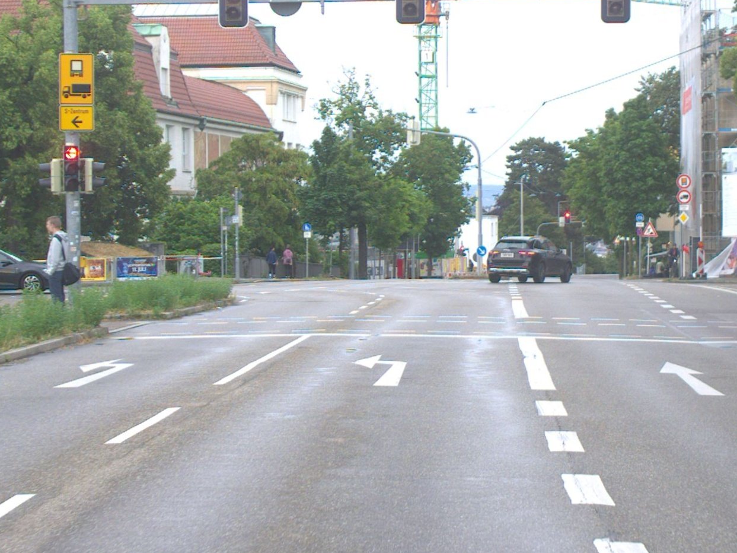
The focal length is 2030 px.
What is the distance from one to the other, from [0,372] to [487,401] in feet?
22.9

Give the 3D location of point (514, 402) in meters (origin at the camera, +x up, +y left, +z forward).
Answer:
(-1.14, -1.34, 18.65)

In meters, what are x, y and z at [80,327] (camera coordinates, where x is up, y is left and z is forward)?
(-0.74, 4.20, 29.52)

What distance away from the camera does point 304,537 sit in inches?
403

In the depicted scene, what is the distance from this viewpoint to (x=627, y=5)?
1376 inches

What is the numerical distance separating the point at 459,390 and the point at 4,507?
9.33m

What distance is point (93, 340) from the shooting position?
96.4ft

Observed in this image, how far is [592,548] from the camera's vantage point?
10042mm

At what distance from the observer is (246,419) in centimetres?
1675

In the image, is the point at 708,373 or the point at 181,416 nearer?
the point at 181,416

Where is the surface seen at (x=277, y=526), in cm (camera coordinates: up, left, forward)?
(-130, 48, 1062)

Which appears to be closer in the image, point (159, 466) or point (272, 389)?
point (159, 466)

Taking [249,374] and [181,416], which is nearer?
[181,416]

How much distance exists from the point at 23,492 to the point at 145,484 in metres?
0.74

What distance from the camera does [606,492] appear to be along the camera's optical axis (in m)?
12.3

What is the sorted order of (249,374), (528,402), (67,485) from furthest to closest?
(249,374), (528,402), (67,485)

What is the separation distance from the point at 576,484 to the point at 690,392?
800 cm

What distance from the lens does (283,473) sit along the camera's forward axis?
517 inches

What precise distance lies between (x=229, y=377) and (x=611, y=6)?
50.9 feet

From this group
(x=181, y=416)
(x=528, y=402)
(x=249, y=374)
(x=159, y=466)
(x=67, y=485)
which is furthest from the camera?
(x=249, y=374)

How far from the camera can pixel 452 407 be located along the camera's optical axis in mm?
17869

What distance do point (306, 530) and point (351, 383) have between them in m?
10.1

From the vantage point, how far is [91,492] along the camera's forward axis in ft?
38.4
